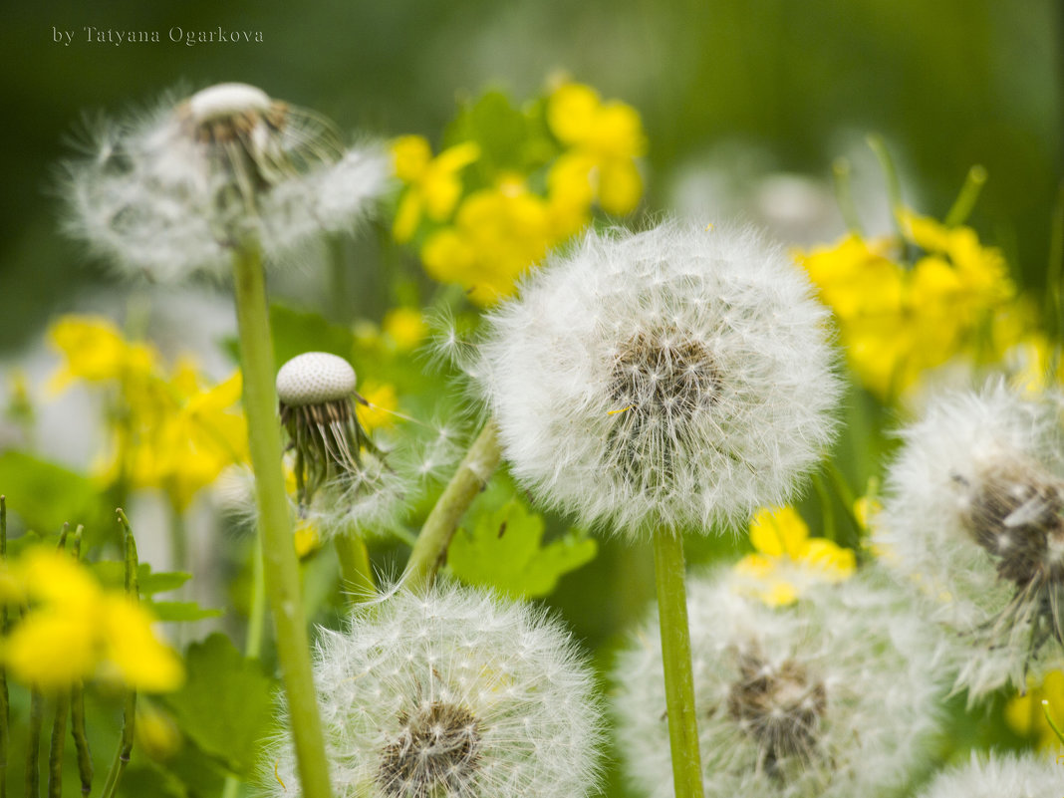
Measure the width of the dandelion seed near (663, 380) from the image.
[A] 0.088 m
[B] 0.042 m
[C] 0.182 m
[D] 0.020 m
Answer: B
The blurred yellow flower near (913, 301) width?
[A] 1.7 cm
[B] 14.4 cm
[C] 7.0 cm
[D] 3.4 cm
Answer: D
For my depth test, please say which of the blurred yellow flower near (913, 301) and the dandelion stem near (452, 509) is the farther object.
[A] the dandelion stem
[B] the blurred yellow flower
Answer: B
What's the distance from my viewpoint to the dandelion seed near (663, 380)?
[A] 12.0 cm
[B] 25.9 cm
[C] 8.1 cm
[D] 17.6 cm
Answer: D
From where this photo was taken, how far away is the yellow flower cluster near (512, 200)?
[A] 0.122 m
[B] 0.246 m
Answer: B
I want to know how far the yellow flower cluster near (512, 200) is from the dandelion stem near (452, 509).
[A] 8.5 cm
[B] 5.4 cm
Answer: A
